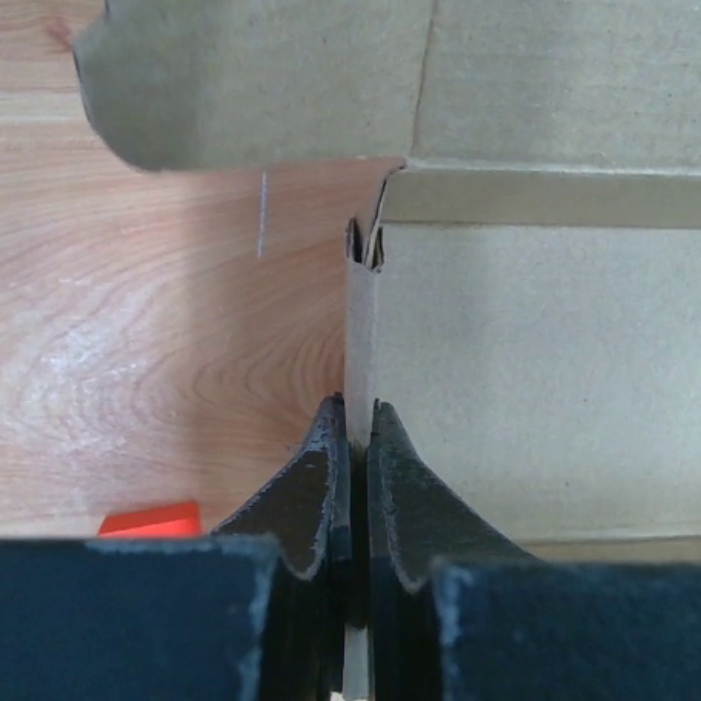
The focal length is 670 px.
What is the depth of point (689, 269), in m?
0.167
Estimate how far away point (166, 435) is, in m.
0.178
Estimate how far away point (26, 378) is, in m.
0.169
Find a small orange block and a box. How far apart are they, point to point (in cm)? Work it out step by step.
Small orange block: pixel (171, 520), depth ≈ 17.5 cm
Box: pixel (678, 243), depth ≈ 16.5 cm
Offset across the image ≈ 14.8 cm
Depth offset = 17.5 − 16.5 = 1.0 cm
Total distance = √(offset across the image² + depth offset²) = √(14.8² + 1.0²) = 14.8 cm
